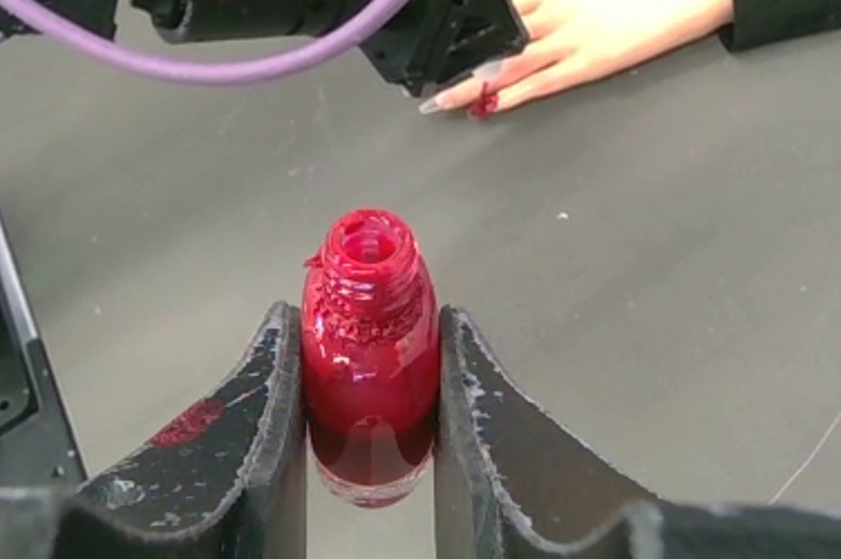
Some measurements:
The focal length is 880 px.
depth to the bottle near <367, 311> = 4.7 inches.
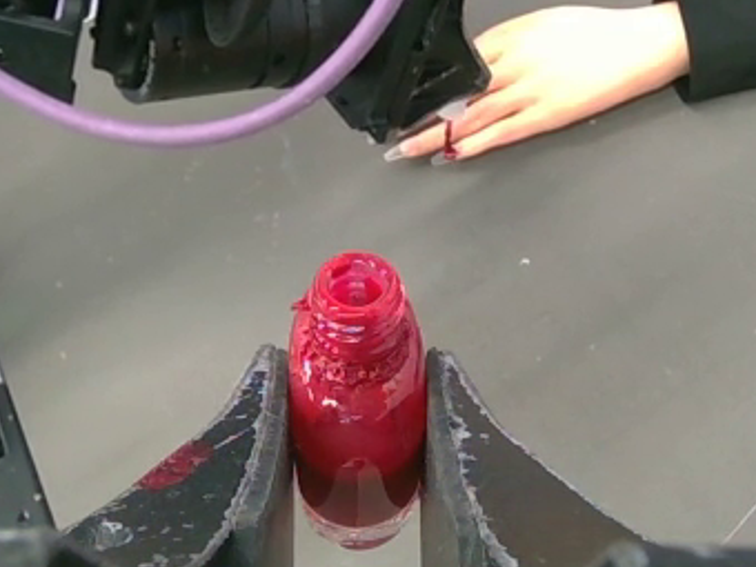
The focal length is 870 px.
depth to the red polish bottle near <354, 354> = 4.6 inches.
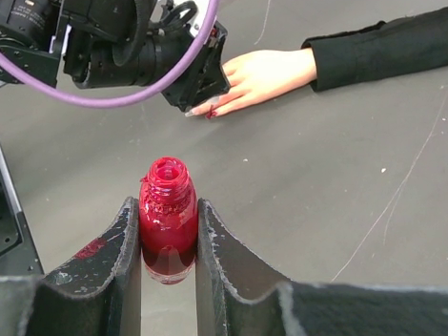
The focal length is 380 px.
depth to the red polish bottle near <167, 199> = 4.6 inches.
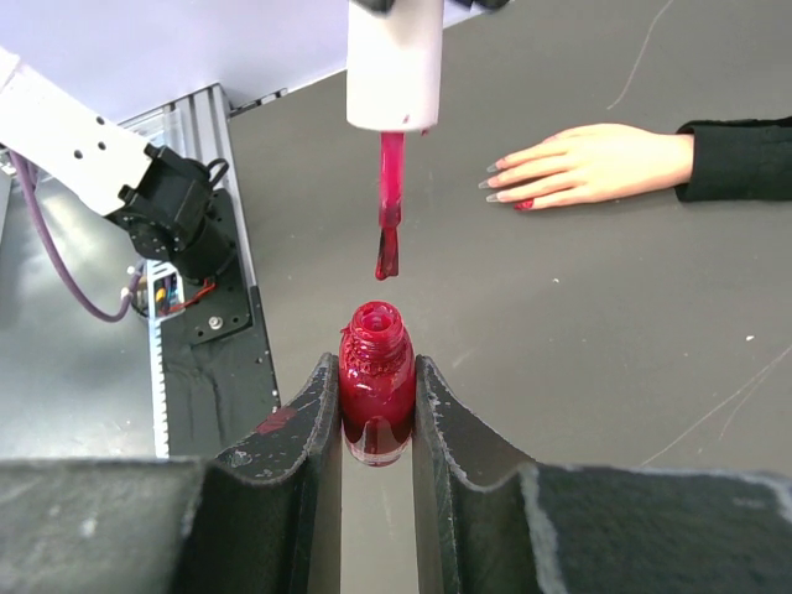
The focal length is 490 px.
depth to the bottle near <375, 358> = 4.5 inches.
